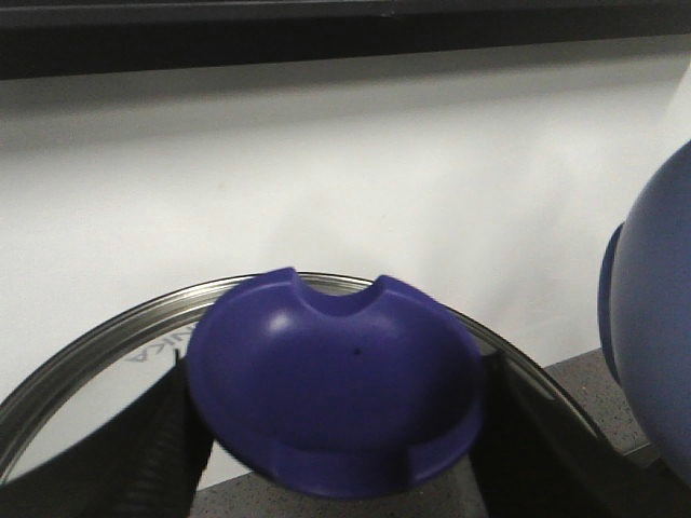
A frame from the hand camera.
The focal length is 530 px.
Compute the depth of the lid knob at x=336, y=394 in camera coordinates. Tell me briefly.
Roughly 11.2 centimeters.
Compute the depth of the surface at x=129, y=422 in camera coordinates. Tell me briefly.
Roughly 8.1 centimeters.
Compute the depth of the surface at x=662, y=232 in camera coordinates. Tell me briefly.
Roughly 18.4 centimeters.
Compute the depth of the surface at x=137, y=307 in camera coordinates. Tell me briefly.
Roughly 18.0 centimeters.
Compute the depth of the surface at x=448, y=127 in camera coordinates. Tell me briefly.
Roughly 33.8 centimeters.
Compute the depth of the surface at x=253, y=245 in camera coordinates. Tell me briefly.
Roughly 31.3 centimeters.
What's the depth to the surface at x=363, y=36? Tell me briefly.
Roughly 21.9 centimeters from the viewpoint.
